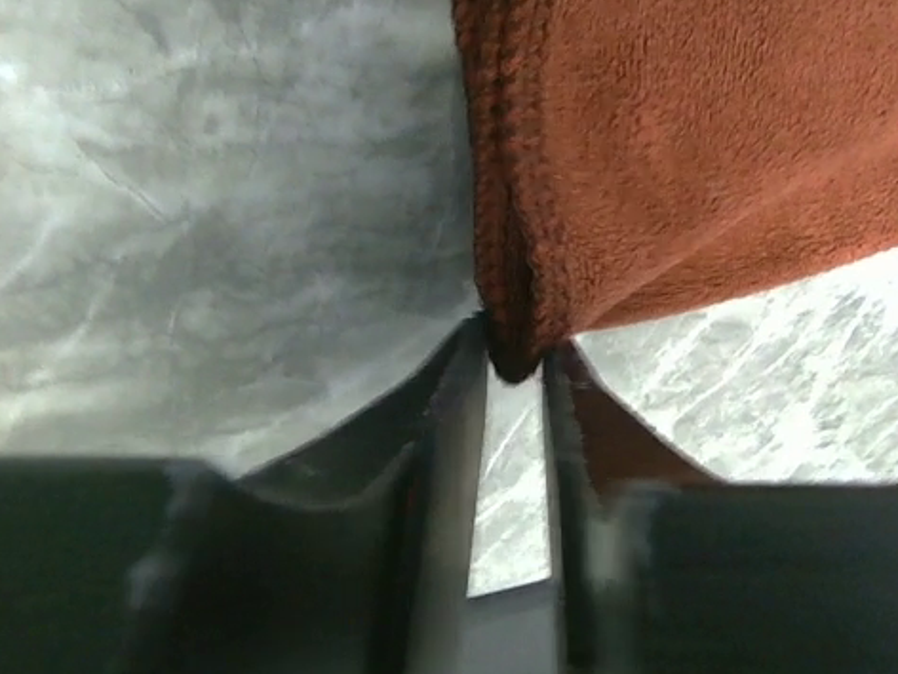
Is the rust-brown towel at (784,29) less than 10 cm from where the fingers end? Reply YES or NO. YES.
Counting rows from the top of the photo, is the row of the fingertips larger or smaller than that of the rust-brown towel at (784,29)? Larger.
